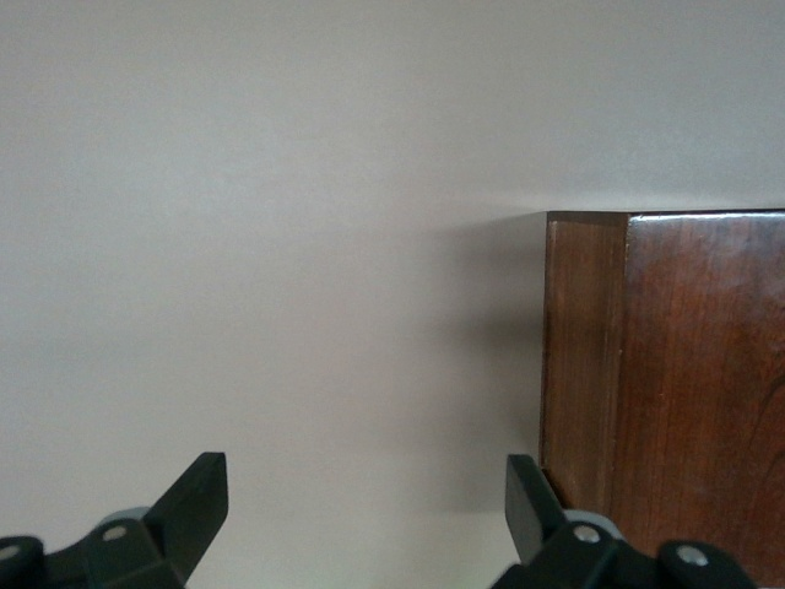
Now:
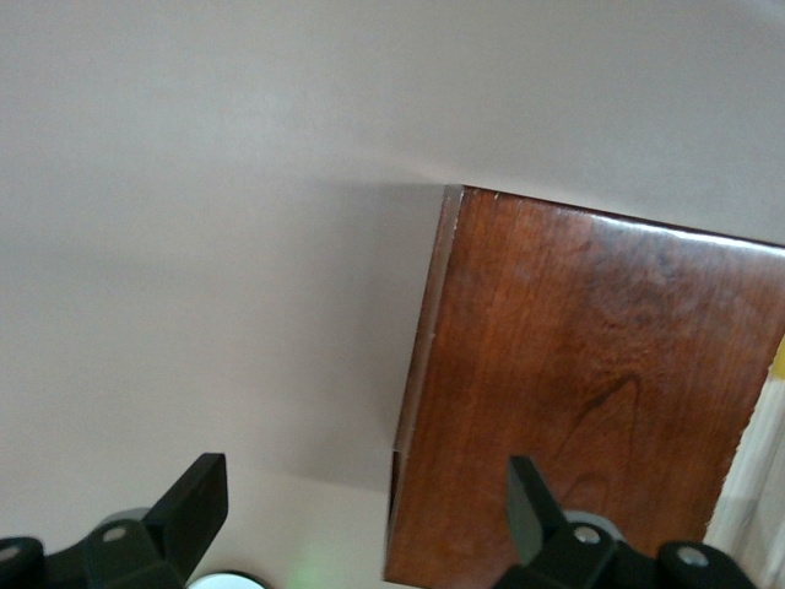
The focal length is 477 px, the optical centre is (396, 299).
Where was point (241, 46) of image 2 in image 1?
[337, 124]
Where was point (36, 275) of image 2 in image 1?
[174, 373]
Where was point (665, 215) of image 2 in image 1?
[753, 195]
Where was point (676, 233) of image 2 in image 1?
out of view
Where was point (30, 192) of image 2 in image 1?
[159, 296]
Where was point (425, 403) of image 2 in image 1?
[622, 414]
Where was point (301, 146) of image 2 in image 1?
[406, 203]
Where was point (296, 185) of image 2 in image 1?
[407, 240]
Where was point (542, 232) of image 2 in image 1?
[706, 239]
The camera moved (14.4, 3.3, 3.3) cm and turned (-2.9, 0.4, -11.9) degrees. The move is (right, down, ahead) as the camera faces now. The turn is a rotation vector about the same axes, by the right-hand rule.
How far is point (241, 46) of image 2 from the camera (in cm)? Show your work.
Same point in image 1: (337, 124)
Lens distortion: small
Without the rotation = (337, 124) rotated by (2.9, -0.4, 11.9) degrees = (373, 87)
Shift in x = 373 - 241 = 132 px
Pixels from centre = 373 - 396 = -23 px
Depth = (focal length * move right - pixels from centre * move ahead) / shift = (477 * 14.4 - (-23) * 3.3) / 132 = (6868.8 - (-75.9)) / 132 = 6944.7 / 132 = 52.6 cm
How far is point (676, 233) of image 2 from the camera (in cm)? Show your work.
Same point in image 1: out of view, so can't triangulate
Depth by eye: about 33.7 cm
